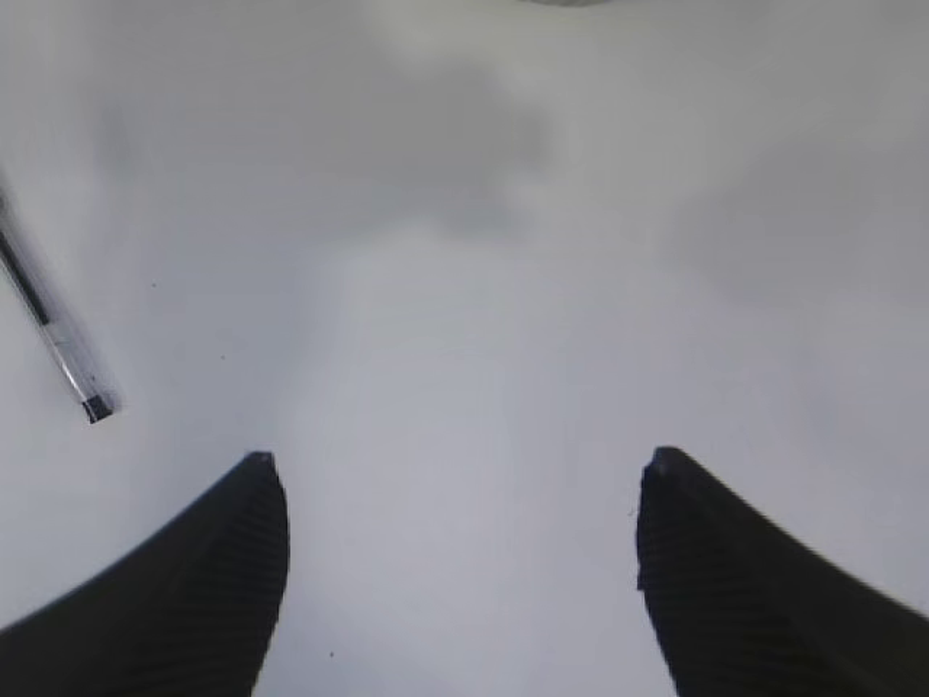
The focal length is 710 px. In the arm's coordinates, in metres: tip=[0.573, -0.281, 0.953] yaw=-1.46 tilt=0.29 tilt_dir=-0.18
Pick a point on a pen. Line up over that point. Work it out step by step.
Pen: pixel (55, 333)
Spot straight below the gripper: (417, 324)
Offset right in the picture ~ -0.134 m
Offset up in the picture ~ -0.001 m
Picture right, in the arm's axes = (cos(yaw), sin(yaw)) = (cos(-1.46), sin(-1.46)) = (0.111, -0.994)
Picture up, in the arm's axes = (-sin(yaw), cos(yaw)) = (0.994, 0.111)
Move = offset right * picture right + offset up * picture up = -0.134 * (0.111, -0.994) + (-0.001) * (0.994, 0.111) = (-0.016, 0.133) m
New position = tip + move = (0.573, -0.281) + (-0.016, 0.133) = (0.557, -0.148) m
Distance to move = sqrt((-0.016)**2 + 0.133**2) = 0.134 m
Lined up to begin with (within 0.02 m)? 0.134 >= 0.02, so no
